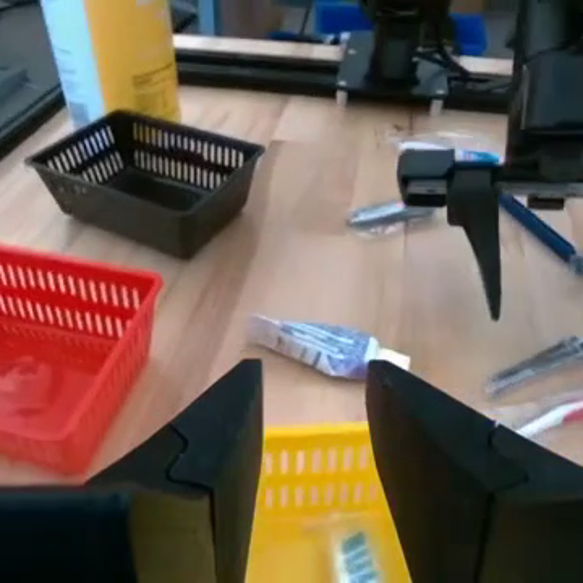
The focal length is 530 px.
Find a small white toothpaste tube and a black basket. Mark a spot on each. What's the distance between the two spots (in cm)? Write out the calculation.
Small white toothpaste tube: pixel (336, 348), depth: about 30.9 cm
Black basket: pixel (148, 177), depth: about 47.5 cm
Gap in the image plane: about 20.4 cm
Depth gap = 47.5 - 30.9 = 16.6 cm
Straight-line distance = sqrt(gap in the image plane^2 + depth gap^2) = sqrt(20.4^2 + 16.6^2) = 26.3 cm
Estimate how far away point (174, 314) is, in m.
0.35
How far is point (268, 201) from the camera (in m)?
0.45
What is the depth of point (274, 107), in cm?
59.1
